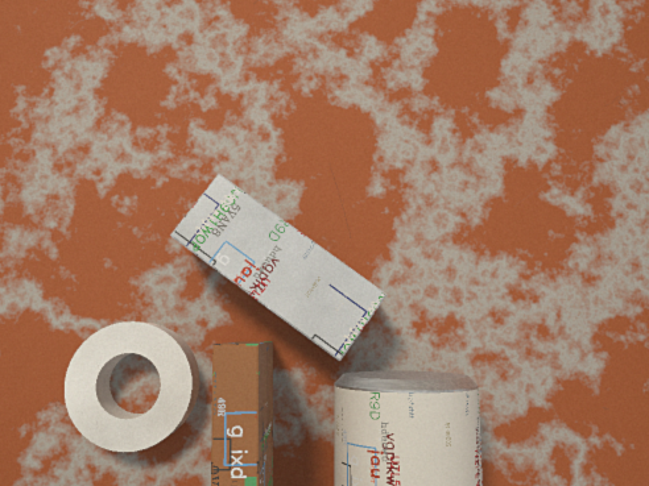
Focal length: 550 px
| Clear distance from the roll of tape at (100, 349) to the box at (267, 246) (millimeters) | 40 mm |
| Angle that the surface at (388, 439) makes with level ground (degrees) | 22° |
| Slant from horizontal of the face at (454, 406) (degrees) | 29° |
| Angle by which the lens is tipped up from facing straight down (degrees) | 9° |
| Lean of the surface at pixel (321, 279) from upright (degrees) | 90° |
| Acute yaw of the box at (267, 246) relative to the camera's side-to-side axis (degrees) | 36° |
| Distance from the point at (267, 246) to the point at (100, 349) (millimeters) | 100 mm |
